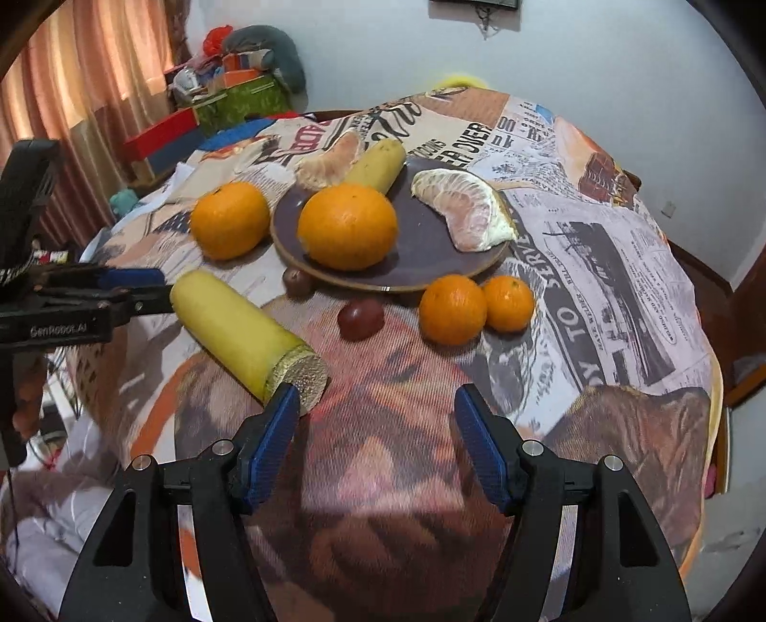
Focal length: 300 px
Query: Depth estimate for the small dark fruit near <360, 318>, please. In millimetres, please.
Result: It's about 156 millimetres away.
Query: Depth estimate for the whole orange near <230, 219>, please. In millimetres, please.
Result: It's about 182 millimetres away.
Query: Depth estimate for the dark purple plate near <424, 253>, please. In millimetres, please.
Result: It's about 207 millimetres away.
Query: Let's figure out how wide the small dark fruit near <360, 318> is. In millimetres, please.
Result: Maybe 25 millimetres.
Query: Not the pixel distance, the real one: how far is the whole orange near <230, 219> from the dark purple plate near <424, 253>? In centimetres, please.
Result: My estimate is 14 centimetres.
